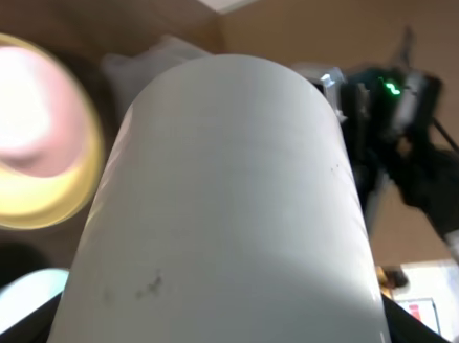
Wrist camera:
Quick one: depth of the yellow plate at column 17, row 201? Tell me briefly. Around 31.8cm.
Is the target, the yellow plate at column 17, row 201, left or right of where the fingers are? Tell me briefly. Easy: left.
